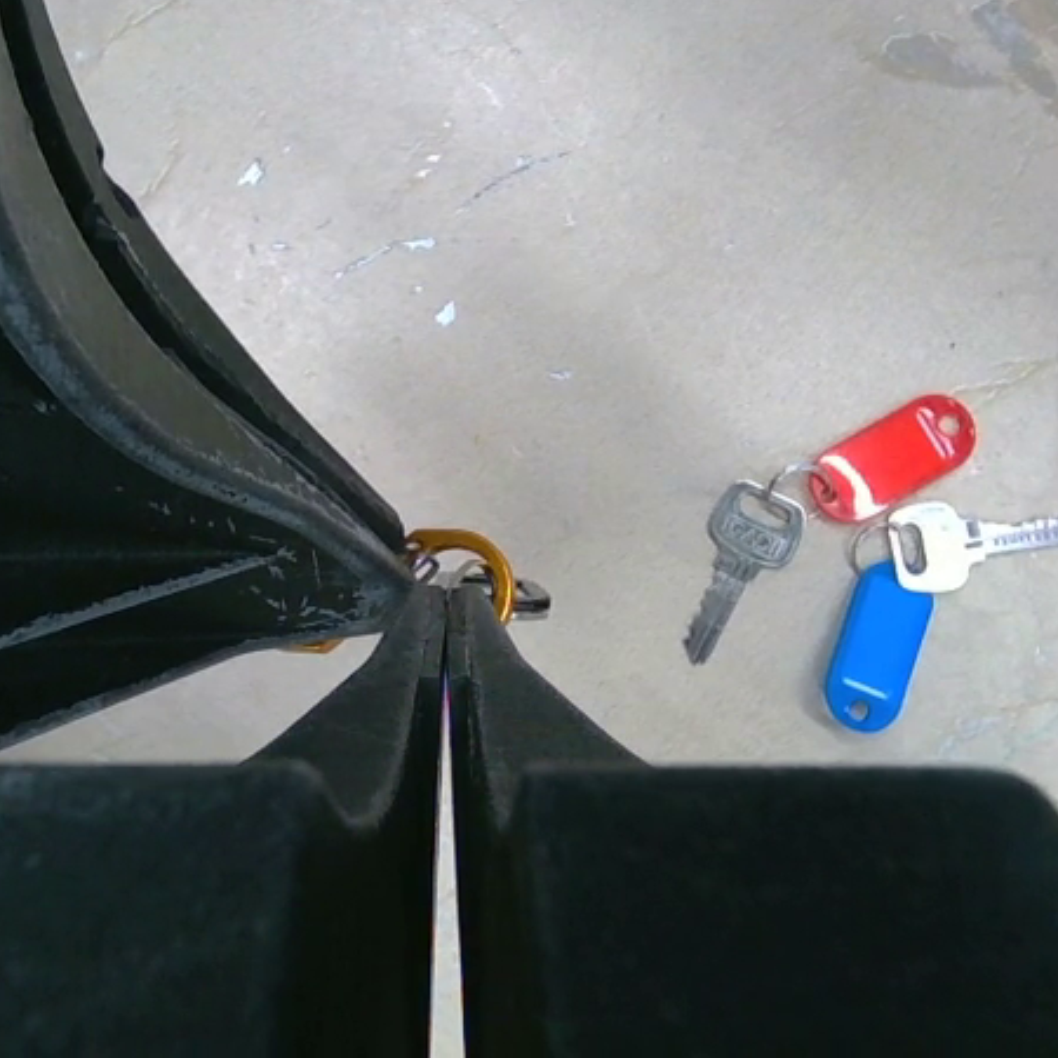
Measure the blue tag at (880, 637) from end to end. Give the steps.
True size ≈ 4.1 cm
Opposite edges: (853, 727), (898, 583)
Size in pixels = √((898 - 853)² + (727 - 583)²) = 151 px
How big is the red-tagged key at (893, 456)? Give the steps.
True size ≈ 5.0 cm
Opposite edges: (815, 504), (969, 412)
Size in pixels = √((969 - 815)² + (504 - 412)²) = 179 px
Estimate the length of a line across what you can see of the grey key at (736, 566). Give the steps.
True size ≈ 5.2 cm
Opposite edges: (690, 659), (773, 493)
Size in pixels = √((773 - 690)² + (659 - 493)²) = 186 px
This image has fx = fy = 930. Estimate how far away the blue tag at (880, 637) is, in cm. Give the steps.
Distance from the camera = focal length · true size / size in pixels = 930 · 4.1 / 151 = 25.3 cm
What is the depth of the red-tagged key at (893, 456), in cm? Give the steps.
Distance from the camera = focal length · true size / size in pixels = 930 · 5.0 / 179 = 26.0 cm
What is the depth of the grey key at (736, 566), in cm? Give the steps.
Distance from the camera = focal length · true size / size in pixels = 930 · 5.2 / 186 = 26.0 cm
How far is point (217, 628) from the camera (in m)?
0.137
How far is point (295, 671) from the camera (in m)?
0.271
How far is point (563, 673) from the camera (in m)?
0.265
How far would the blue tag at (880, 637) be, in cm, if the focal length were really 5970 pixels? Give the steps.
Distance from the camera = focal length · true size / size in pixels = 5970 · 4.1 / 151 = 162.1 cm
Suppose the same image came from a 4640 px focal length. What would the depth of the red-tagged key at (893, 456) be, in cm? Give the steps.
Distance from the camera = focal length · true size / size in pixels = 4640 · 5.0 / 179 = 129.6 cm
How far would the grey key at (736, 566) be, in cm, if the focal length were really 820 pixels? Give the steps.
Distance from the camera = focal length · true size / size in pixels = 820 · 5.2 / 186 = 22.9 cm
